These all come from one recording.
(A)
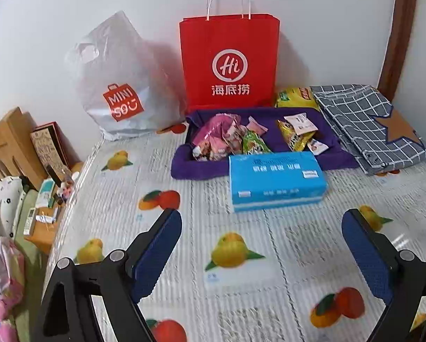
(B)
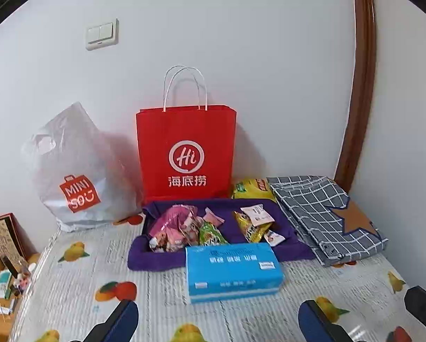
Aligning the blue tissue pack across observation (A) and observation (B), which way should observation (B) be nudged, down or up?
up
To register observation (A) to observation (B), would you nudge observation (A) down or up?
down
